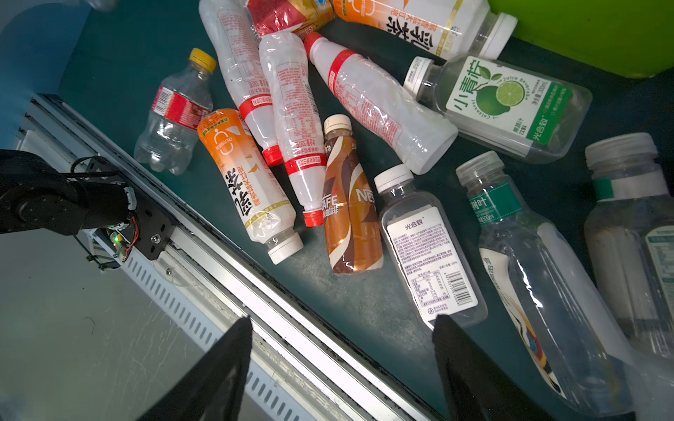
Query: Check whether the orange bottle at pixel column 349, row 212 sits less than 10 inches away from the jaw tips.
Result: Yes
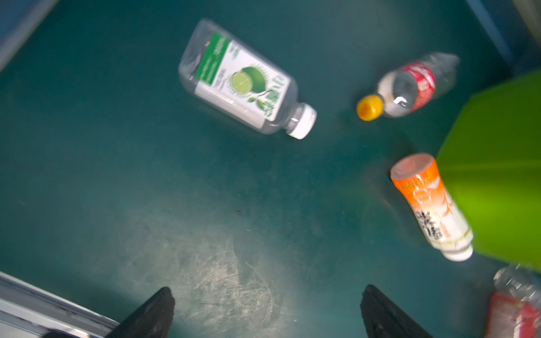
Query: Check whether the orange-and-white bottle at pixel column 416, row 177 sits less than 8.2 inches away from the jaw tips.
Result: No
